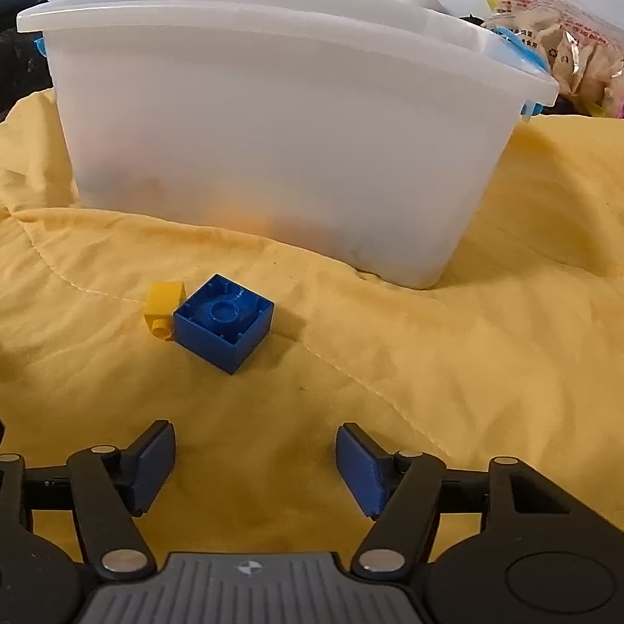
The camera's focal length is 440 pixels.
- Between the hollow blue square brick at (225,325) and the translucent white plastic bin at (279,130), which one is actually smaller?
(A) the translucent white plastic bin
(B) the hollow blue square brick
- (B)
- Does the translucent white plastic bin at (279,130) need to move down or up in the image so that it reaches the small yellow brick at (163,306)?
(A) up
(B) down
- (B)
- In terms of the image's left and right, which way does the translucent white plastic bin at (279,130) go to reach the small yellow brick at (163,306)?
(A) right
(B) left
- (B)
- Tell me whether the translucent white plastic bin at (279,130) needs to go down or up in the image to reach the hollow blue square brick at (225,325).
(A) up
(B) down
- (B)
